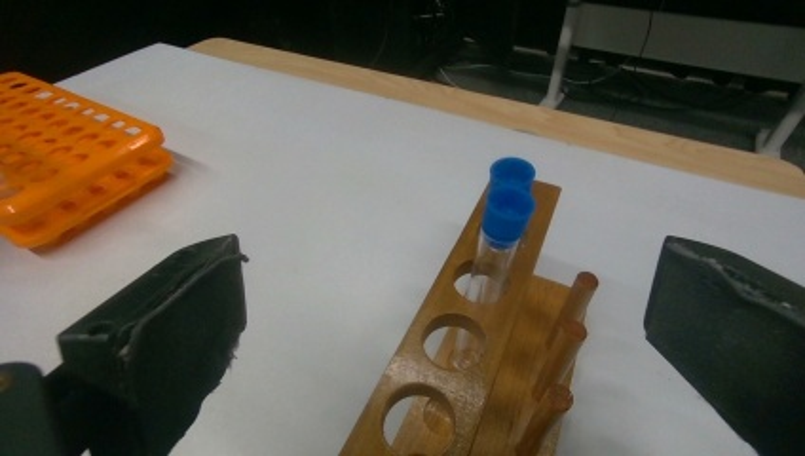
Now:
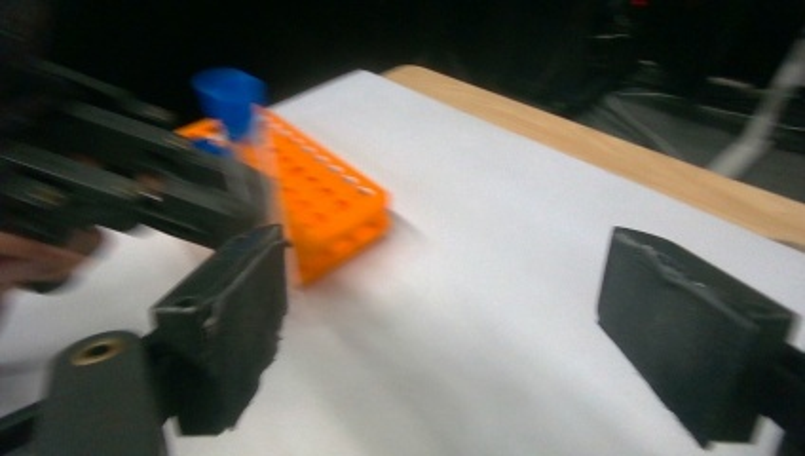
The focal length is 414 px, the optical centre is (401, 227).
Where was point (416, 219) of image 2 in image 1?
[207, 158]
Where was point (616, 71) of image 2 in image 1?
[442, 48]
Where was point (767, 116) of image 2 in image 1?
[557, 73]
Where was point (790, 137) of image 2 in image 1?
[578, 89]
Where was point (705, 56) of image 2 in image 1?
[505, 26]
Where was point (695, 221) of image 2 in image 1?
[448, 123]
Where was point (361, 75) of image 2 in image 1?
[159, 47]
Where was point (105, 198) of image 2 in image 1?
moved
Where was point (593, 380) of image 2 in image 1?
[355, 246]
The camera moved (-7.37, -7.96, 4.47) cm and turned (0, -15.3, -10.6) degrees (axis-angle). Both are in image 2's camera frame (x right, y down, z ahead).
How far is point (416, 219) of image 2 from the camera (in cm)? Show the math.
Same point in image 1: (207, 158)
Lens distortion: small
Without the rotation = (207, 158) rotated by (0, 15.3, 10.6) degrees = (343, 141)
Parallax in y = 141 - 219 = -78 px
Pixels from centre = 141 - 227 = -86 px
Depth = (focal length × move down - pixels from centre × move ahead) / parallax = (414 × (-7.96) - (-86) × 4.47) / (-78) = (-3295.44 - (-384.42)) / (-78) = -2911.02 / (-78) = 37.3 cm
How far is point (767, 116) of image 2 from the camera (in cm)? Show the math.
Same point in image 1: (557, 73)
Lens distortion: small
Without the rotation = (557, 73) rotated by (0, 15.3, 10.6) degrees = (733, 95)
Parallax in x = 733 - 767 = -34 px
Pixels from centre = 733 - 401 = 332 px
Depth = (focal length × move right - pixels from centre × move ahead) / parallax = (414 × (-7.37) - 332 × 4.47) / (-34) = (-3051.18 - 1484.04) / (-34) = -4535.22 / (-34) = 133.4 cm
